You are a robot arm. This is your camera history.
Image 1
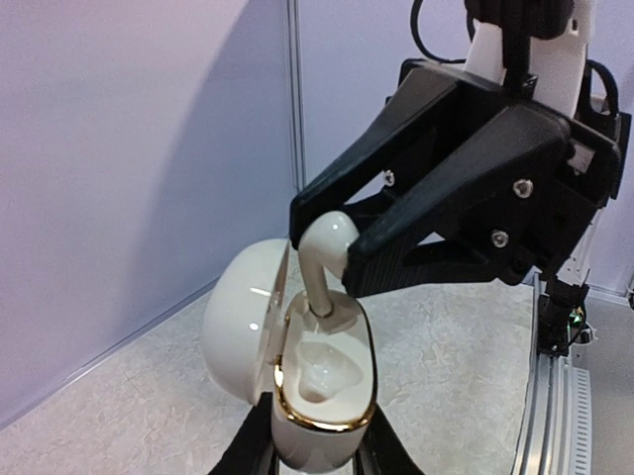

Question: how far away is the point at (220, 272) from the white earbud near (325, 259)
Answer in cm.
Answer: That's roughly 81.0 cm.

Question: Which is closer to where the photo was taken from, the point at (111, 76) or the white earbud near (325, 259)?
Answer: The white earbud near (325, 259) is nearer.

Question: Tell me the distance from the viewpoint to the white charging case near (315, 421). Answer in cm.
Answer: Depth: 6.0 cm.

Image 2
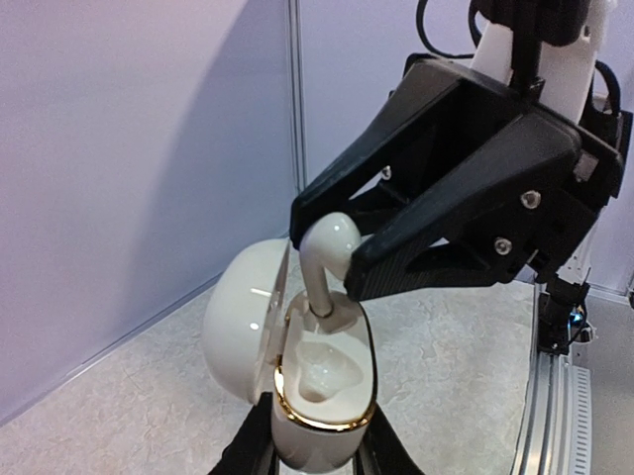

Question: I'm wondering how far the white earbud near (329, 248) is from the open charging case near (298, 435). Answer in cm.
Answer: Estimated: 4.5 cm.

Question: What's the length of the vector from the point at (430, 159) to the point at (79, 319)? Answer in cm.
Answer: 66.8 cm

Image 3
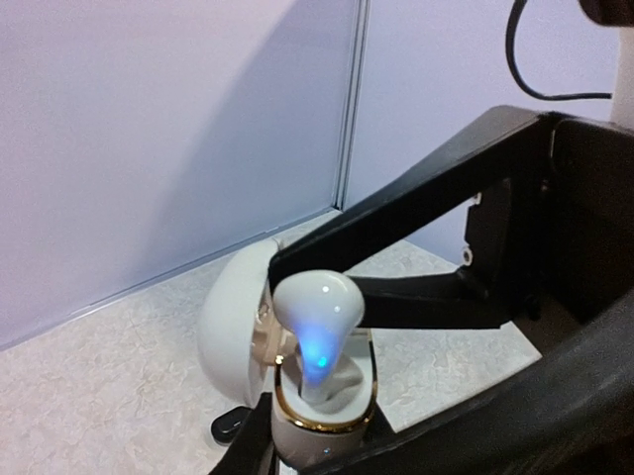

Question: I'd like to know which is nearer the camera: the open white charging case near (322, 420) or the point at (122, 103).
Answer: It looks like the open white charging case near (322, 420) is nearer.

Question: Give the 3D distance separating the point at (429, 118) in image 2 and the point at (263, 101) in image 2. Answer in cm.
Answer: approx 83.3 cm

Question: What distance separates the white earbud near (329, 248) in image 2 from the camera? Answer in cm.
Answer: Its depth is about 8.4 cm.

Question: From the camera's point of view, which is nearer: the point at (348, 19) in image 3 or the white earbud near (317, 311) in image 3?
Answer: The white earbud near (317, 311) in image 3, by the look of it.

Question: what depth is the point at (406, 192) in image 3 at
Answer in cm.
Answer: I'd say 7.1 cm.

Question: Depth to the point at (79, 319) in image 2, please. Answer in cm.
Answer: 52.7 cm.

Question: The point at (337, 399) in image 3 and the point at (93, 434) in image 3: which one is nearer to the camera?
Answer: The point at (337, 399) in image 3 is the nearer one.

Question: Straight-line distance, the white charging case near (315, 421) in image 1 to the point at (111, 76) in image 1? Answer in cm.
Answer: Estimated: 65.5 cm.

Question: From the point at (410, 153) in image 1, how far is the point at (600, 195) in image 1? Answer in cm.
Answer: About 7.4 cm, straight-line.

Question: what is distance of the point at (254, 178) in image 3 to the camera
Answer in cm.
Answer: It's about 79.0 cm away.

